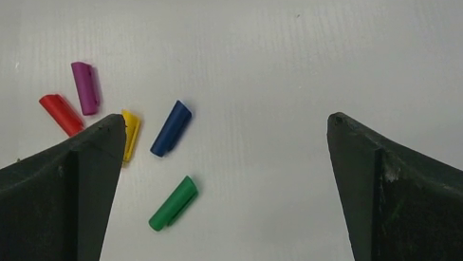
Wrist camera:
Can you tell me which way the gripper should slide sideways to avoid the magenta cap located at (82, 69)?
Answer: Right.
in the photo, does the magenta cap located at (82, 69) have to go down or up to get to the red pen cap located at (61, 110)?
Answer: Down.
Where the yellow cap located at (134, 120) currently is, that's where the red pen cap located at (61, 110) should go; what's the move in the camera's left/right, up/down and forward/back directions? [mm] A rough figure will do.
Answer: Right: 57 mm, down: 6 mm, back: 7 mm.
